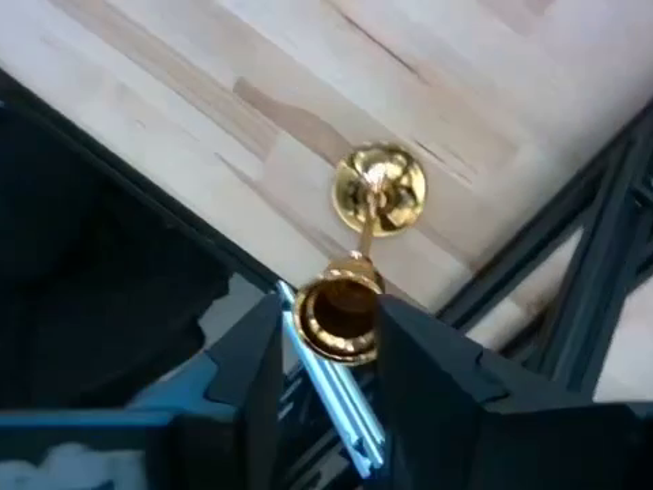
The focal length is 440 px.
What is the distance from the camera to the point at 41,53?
325mm

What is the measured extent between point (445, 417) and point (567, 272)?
194 mm

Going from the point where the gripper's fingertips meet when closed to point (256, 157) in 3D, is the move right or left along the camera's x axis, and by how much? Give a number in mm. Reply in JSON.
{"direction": "left", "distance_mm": 56}

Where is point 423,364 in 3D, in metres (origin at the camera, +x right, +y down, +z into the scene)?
(0.017, 0.021, 0.078)

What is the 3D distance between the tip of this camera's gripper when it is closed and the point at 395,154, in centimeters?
21.8

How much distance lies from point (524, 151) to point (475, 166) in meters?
0.03

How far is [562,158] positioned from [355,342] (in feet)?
0.73

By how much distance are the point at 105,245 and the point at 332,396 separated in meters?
0.50

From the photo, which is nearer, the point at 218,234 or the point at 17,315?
the point at 218,234

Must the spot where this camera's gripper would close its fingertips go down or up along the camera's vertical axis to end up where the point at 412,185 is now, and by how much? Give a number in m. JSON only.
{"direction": "up", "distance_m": 0.059}

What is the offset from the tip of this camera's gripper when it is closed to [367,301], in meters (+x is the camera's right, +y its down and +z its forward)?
(0.010, 0.001, 0.036)

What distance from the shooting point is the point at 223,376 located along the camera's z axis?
0.07 metres

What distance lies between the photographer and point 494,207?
0.31 metres

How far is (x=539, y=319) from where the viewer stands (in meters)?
0.33

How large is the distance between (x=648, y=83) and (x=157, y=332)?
0.64m

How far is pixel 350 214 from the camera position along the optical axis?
1.073 feet

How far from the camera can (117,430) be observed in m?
0.03

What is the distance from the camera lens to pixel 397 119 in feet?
0.99

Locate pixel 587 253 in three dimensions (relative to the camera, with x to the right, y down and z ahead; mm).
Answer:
(132, 4, 233)

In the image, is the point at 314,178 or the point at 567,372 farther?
the point at 314,178

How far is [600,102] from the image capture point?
0.917ft

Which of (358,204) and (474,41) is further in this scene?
(358,204)

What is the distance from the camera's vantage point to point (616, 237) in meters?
0.23

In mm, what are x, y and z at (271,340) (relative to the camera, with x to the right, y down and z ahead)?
(-10, 17, 79)

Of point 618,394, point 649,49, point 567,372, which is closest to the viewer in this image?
point 567,372

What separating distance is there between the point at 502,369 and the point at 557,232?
25.9cm

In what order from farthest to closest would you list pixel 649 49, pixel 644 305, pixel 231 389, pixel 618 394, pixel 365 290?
pixel 618 394
pixel 644 305
pixel 649 49
pixel 365 290
pixel 231 389
